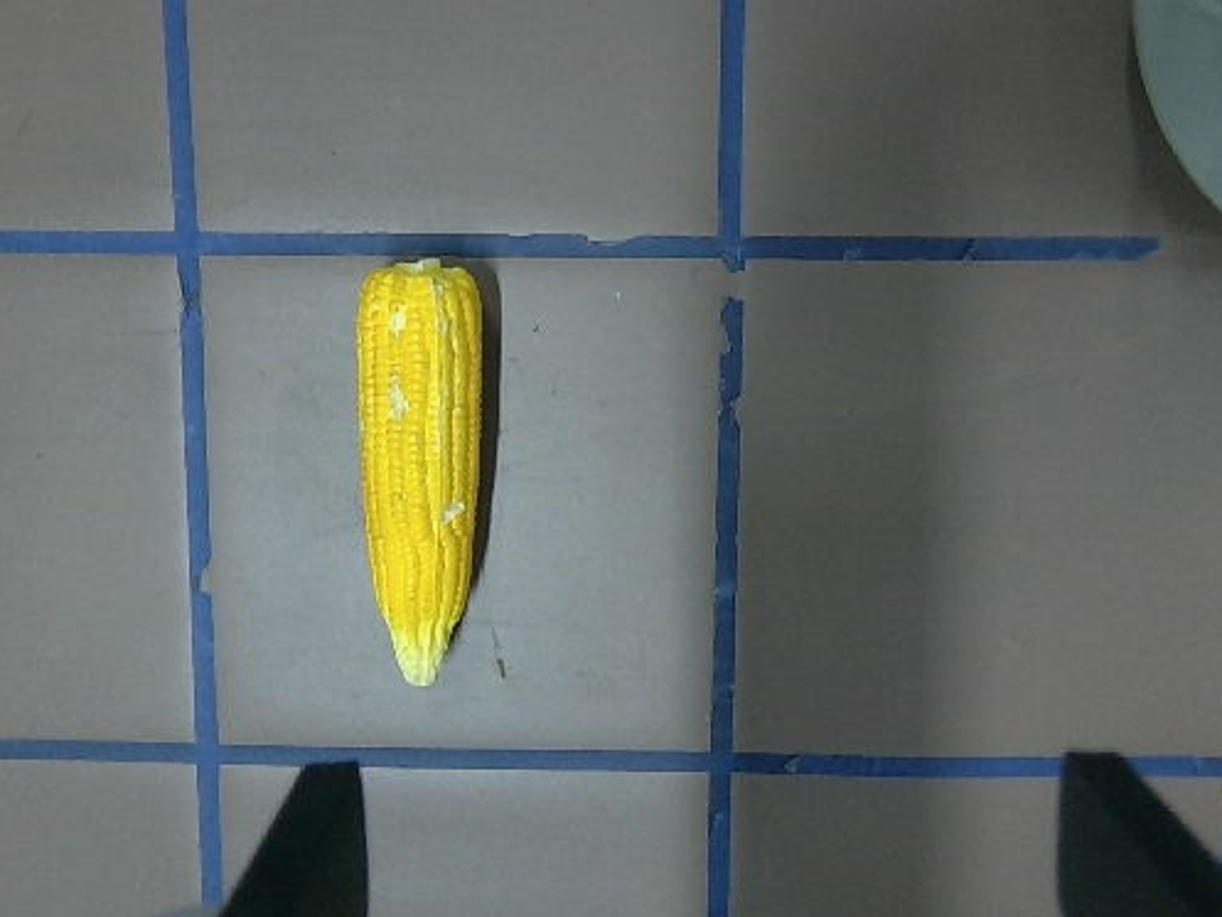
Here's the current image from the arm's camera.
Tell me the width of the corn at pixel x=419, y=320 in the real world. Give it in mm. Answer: 47mm
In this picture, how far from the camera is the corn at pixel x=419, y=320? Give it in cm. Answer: 45.4cm
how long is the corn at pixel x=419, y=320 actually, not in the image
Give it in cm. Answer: 18.4cm
